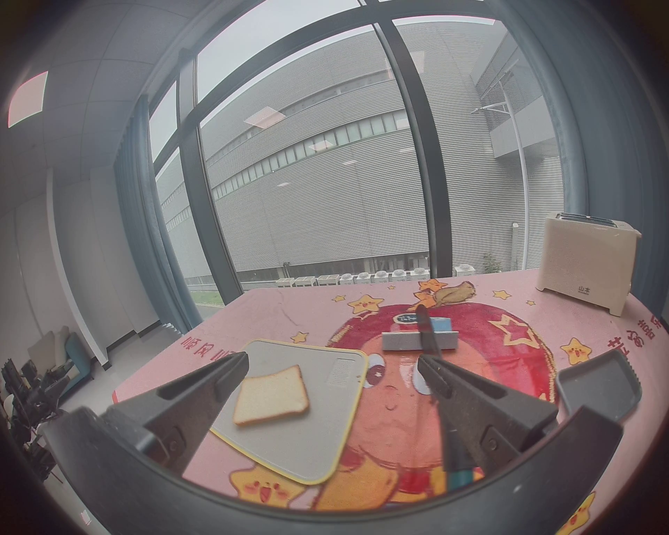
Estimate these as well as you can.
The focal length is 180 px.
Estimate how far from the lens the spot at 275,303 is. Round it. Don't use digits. Fifty-two centimetres
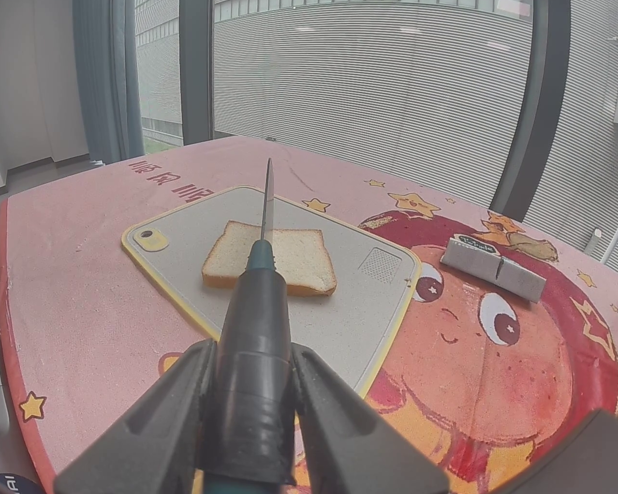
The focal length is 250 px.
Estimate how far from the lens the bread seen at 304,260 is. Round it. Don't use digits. Twenty-one centimetres
